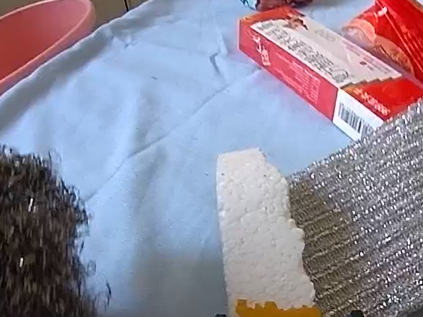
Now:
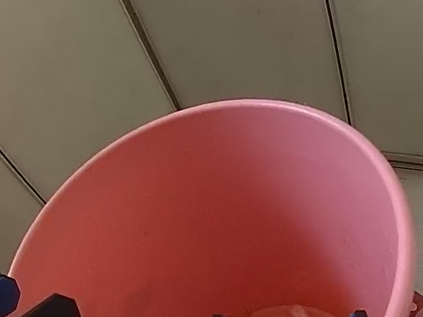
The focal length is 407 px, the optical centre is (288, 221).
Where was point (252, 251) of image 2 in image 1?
hidden
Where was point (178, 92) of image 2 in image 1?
hidden
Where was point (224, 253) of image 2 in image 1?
hidden
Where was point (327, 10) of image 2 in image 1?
out of view
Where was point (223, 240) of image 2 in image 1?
hidden
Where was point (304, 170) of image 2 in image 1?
[64, 31]
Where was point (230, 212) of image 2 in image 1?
hidden
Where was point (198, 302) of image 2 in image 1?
hidden
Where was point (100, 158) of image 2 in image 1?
out of view
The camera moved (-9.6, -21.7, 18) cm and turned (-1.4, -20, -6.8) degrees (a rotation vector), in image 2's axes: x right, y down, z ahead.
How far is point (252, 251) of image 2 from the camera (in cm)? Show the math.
In image 1: hidden, so can't triangulate
Estimated depth ≈ 34.0 cm
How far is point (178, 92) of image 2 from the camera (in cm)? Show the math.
In image 1: hidden, so can't triangulate
Estimated depth ≈ 82.0 cm
